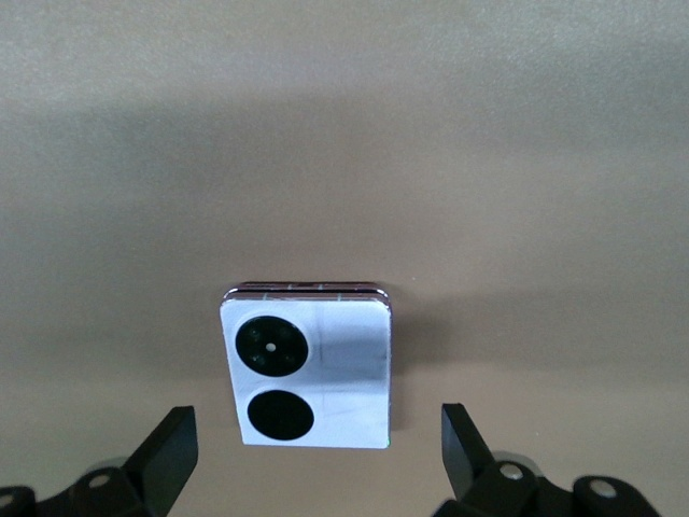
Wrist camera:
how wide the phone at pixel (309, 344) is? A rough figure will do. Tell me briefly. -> About 3in, judging by the image.
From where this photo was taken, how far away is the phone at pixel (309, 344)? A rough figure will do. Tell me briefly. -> Roughly 7in from the viewpoint.
